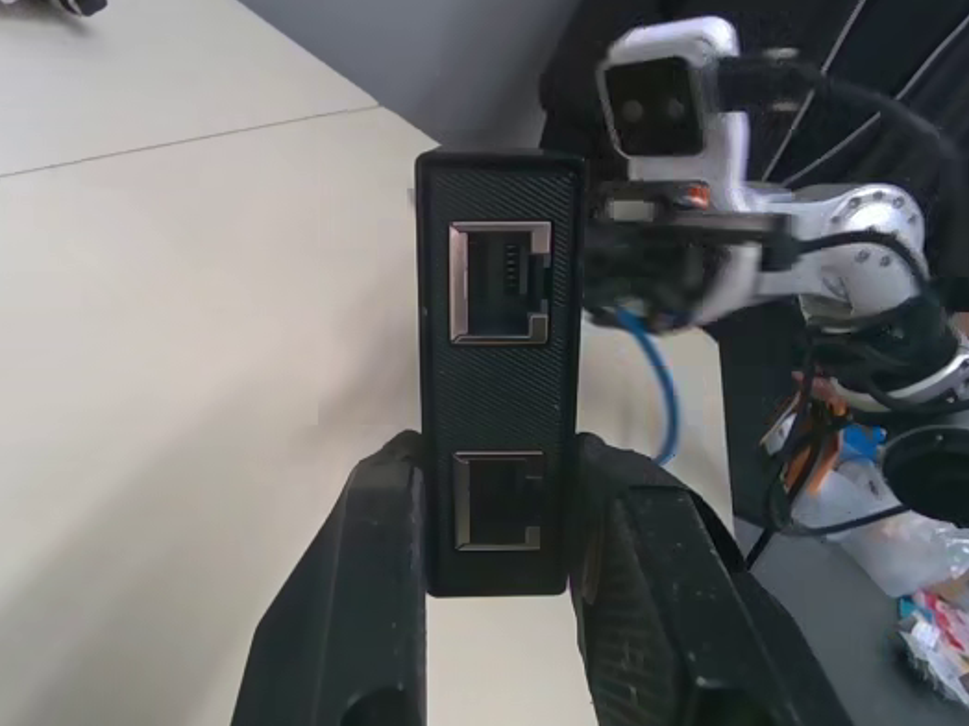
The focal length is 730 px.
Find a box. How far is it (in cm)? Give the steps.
Pixel: (502, 322)
Opposite edges: (501, 152), (501, 593)
Span in pixels = 593 − 152 = 441 px
Real span ≈ 5.6 cm
Distance = focal length × real span ÷ span in pixels = 730 × 5.6 ÷ 441 = 9.3 cm
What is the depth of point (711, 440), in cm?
50.1
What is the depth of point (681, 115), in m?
0.265
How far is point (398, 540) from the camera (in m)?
0.072
